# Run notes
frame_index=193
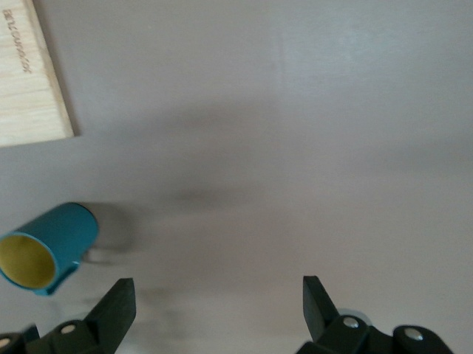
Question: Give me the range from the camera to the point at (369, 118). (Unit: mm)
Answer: 344 mm or so.

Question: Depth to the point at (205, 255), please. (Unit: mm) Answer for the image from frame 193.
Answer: It's 423 mm away.

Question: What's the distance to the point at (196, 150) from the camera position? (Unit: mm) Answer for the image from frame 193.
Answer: Close to 376 mm.

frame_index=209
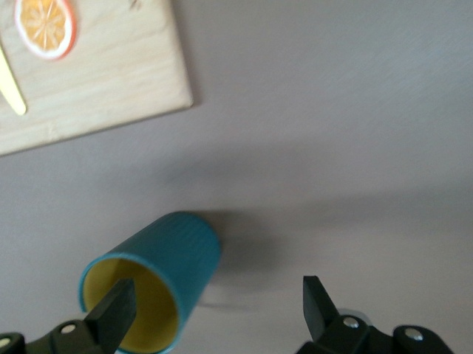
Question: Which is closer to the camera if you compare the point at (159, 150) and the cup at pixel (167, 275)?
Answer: The cup at pixel (167, 275).

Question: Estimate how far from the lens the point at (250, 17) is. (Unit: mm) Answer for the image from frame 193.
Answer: Close to 323 mm.

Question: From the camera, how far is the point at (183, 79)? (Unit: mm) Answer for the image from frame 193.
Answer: Its depth is about 350 mm.

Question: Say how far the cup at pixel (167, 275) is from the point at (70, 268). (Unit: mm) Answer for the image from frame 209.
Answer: Roughly 210 mm.

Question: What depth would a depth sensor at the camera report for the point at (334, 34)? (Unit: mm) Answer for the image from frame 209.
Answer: Estimated at 218 mm.

